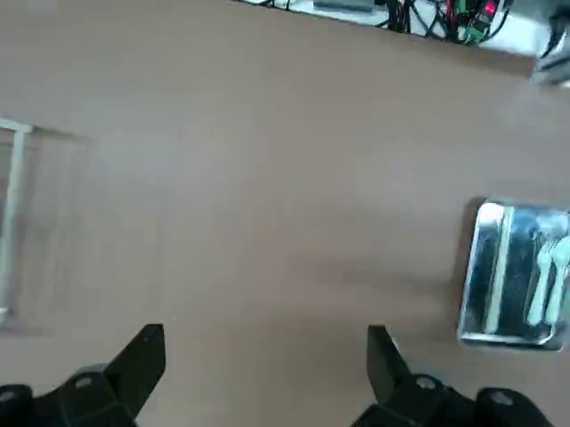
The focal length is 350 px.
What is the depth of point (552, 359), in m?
0.62
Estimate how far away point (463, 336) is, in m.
0.60
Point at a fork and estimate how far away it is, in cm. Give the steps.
Pixel: (545, 253)
Opposite edges: (532, 325), (548, 240)
Span in pixels = √((548 - 532)² + (325 - 240)²) = 86 px
Actual span ≈ 15.1 cm
Depth = focal length · actual span / span in pixels = 350 · 15.1 / 86 = 61.5 cm
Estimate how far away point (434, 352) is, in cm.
61.0
